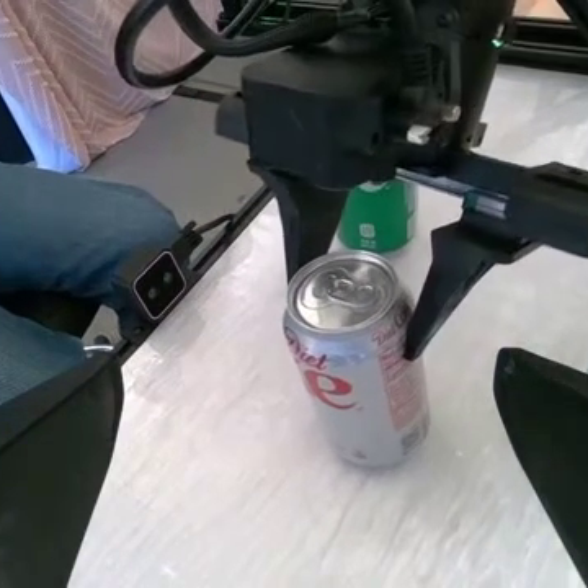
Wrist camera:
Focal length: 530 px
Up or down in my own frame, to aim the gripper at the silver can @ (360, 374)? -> Move down.
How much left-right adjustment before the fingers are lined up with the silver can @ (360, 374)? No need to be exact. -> Something like 4 cm to the right.
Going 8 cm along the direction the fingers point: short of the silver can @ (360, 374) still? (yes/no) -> Yes.
